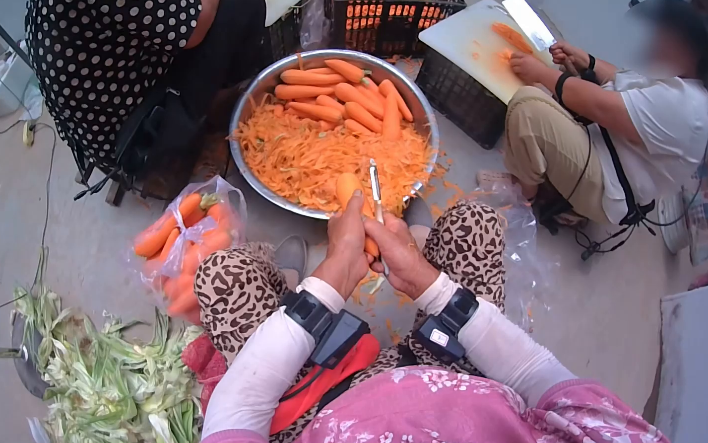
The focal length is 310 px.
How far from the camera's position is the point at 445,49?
0.763 metres

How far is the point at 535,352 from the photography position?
0.309 metres

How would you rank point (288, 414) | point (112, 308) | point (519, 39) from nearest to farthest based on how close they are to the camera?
point (288, 414)
point (112, 308)
point (519, 39)

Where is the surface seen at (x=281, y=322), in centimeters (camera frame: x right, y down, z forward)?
(-8.0, 11.4, 32.3)

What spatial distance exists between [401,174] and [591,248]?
694mm

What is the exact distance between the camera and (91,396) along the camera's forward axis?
48.9 cm

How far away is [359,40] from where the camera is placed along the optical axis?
0.951m

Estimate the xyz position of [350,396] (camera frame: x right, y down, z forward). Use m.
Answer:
(0.000, 0.201, 0.311)

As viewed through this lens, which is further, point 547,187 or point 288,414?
point 547,187

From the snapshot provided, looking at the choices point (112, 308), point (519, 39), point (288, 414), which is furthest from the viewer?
point (519, 39)

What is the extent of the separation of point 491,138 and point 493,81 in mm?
266

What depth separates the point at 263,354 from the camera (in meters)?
0.299

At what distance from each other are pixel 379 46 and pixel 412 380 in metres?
1.069

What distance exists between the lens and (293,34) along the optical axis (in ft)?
3.214

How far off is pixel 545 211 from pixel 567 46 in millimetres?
567

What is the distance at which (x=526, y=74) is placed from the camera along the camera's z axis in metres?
0.701

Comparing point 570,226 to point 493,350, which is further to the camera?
point 570,226

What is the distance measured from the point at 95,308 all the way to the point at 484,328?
3.316 feet

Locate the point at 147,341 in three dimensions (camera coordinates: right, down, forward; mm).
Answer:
(-566, 333, 655)

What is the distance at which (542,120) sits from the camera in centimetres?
56.0

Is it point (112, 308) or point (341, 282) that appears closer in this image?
point (341, 282)

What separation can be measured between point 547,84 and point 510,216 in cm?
40.1

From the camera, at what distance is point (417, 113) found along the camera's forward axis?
835 mm
